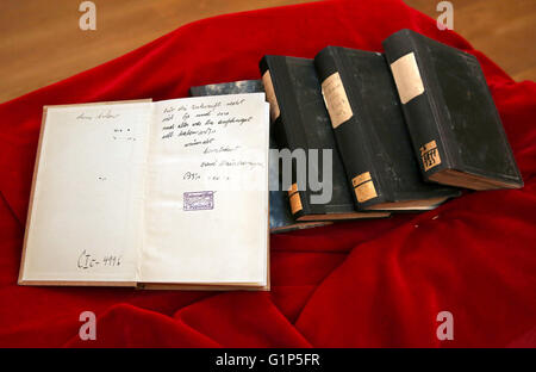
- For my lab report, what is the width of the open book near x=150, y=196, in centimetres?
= 24.6
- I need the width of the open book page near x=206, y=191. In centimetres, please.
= 12.0
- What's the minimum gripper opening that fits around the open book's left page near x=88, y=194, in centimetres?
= 11.3
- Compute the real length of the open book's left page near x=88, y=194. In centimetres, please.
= 18.8
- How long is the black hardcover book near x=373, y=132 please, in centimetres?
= 18.7
